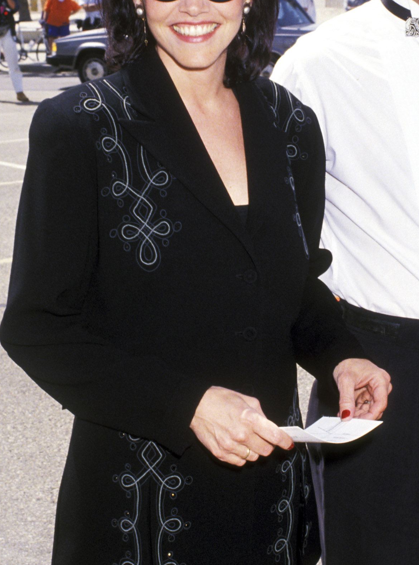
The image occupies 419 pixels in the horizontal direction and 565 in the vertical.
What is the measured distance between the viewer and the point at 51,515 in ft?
13.2

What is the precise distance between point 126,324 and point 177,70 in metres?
0.50

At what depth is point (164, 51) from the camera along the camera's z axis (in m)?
1.98

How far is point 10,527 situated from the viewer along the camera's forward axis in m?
3.93

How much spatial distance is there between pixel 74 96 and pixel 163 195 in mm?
229

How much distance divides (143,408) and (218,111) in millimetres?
605

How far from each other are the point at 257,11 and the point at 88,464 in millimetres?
965

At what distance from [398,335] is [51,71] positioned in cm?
2307

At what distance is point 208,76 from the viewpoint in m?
1.99

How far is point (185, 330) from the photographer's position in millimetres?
1815

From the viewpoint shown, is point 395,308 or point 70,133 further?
point 395,308

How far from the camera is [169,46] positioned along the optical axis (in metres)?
1.95

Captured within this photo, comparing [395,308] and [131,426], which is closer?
[131,426]

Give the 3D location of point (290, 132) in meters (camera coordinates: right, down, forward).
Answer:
(0.16, -0.29, 2.06)

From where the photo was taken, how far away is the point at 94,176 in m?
1.77

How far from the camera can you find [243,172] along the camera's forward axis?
1954 millimetres

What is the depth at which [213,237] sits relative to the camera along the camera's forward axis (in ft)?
5.99

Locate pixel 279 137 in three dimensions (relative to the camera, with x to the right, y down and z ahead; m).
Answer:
(0.13, -0.28, 2.02)

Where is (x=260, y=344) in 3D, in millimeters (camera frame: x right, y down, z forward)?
(91, 111, 1881)

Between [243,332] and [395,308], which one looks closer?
[243,332]

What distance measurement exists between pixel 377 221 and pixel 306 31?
14204 millimetres
